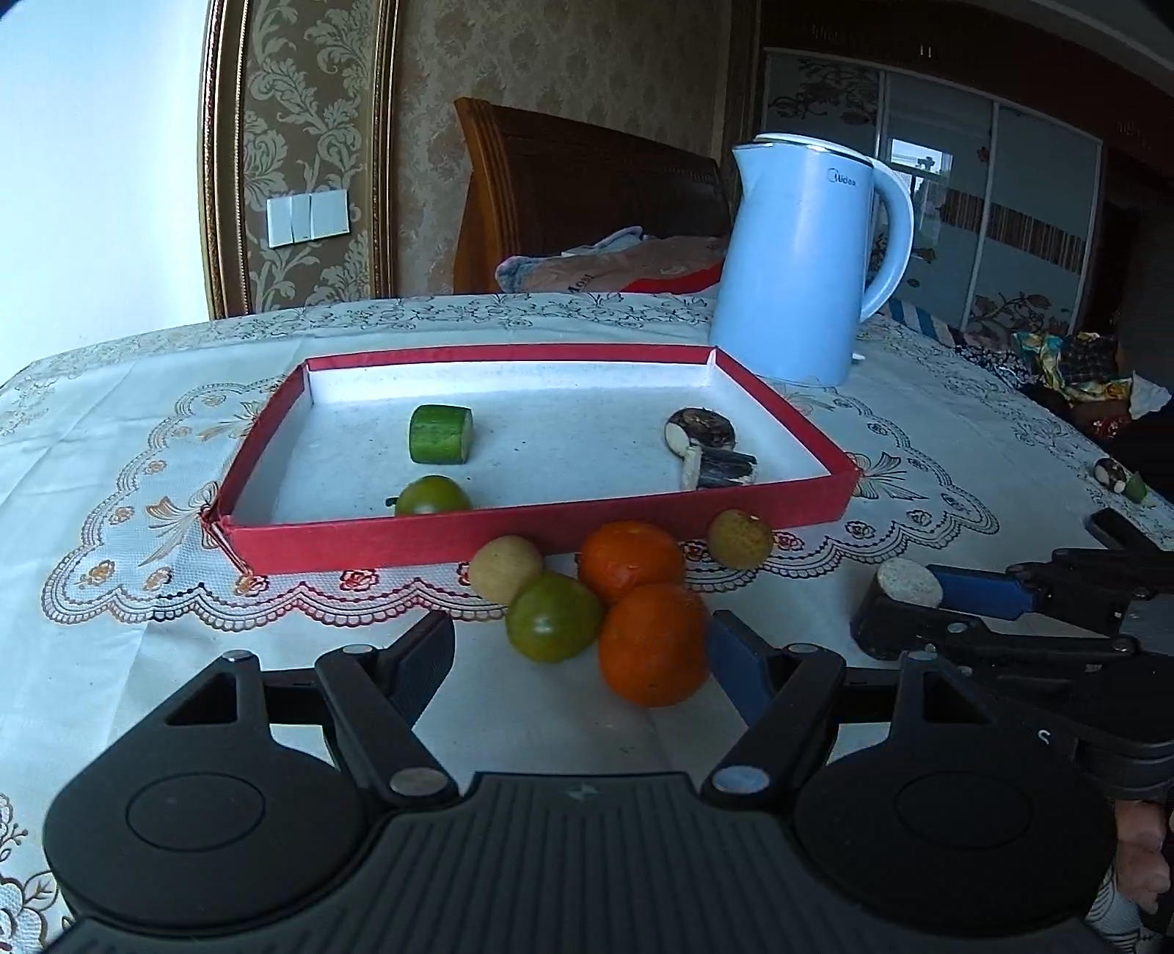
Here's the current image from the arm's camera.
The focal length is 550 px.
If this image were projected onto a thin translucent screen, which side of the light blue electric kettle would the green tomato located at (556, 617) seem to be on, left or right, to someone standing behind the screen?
right
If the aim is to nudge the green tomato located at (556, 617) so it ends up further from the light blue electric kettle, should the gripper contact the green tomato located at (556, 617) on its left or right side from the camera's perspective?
right
